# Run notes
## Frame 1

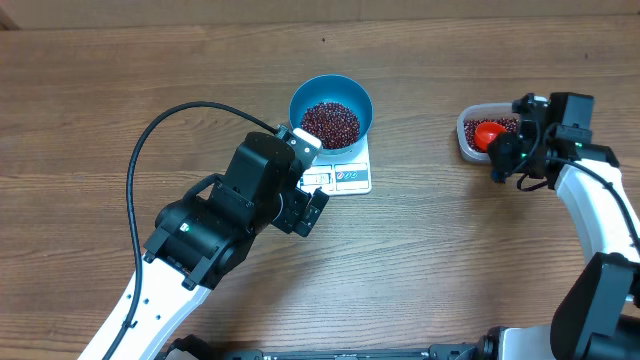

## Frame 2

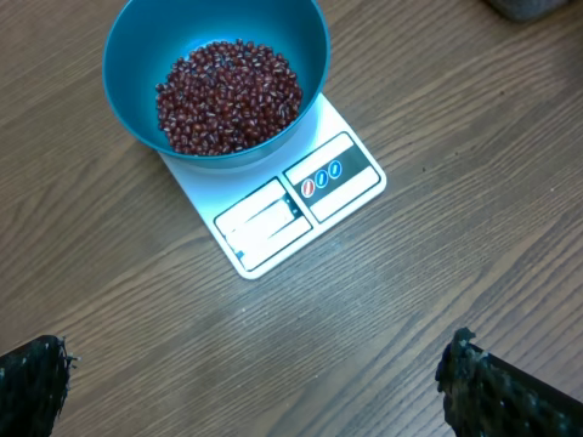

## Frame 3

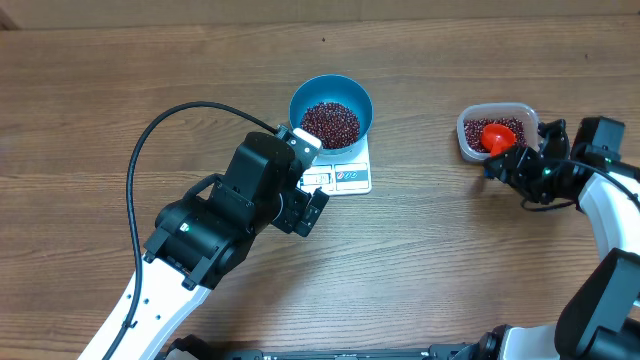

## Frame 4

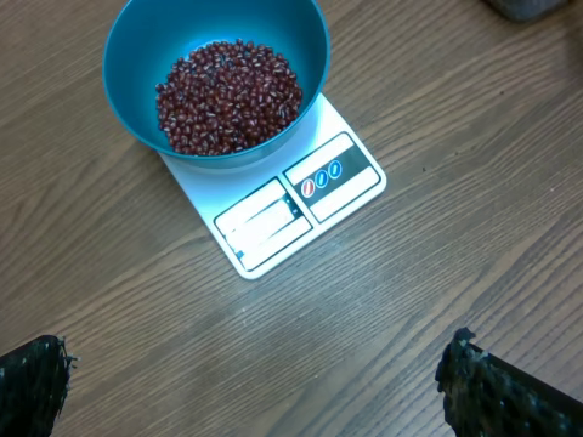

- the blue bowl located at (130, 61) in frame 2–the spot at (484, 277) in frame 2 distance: 343 millimetres
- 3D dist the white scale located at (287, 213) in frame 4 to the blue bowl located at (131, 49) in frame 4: 184 millimetres
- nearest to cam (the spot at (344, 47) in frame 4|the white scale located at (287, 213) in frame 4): the white scale located at (287, 213) in frame 4
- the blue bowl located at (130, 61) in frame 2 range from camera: 308 millimetres
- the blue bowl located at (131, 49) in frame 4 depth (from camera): 306 millimetres
